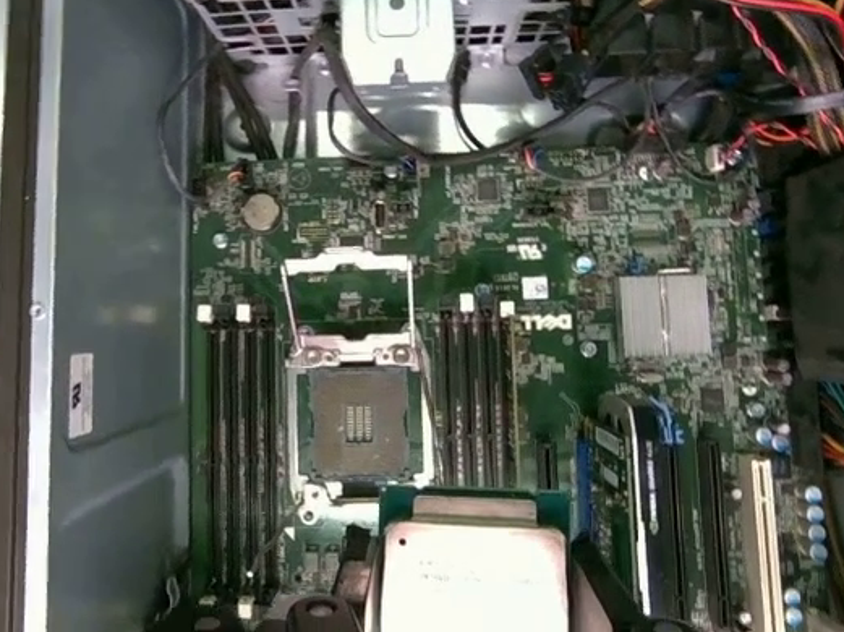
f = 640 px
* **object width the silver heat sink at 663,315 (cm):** 4.4
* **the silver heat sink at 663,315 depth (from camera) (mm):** 327
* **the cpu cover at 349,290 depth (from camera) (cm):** 34.4
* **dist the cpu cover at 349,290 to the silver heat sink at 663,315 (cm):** 16.3
